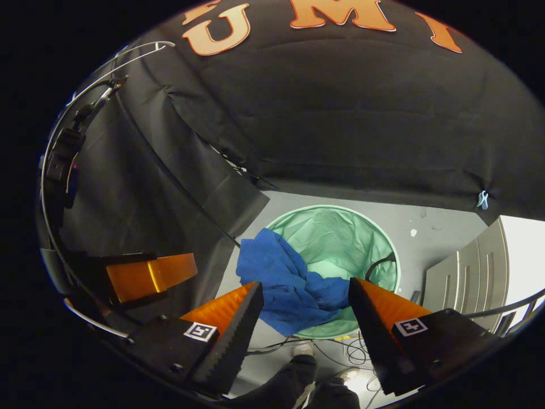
viewer distance to the surface at [225, 300] - 4.6 in.
viewer distance to the surface at [265, 108] - 29.7 in.
viewer distance to the surface at [304, 189] - 52.0 in.
viewer distance to the surface at [341, 104] - 24.7 in.
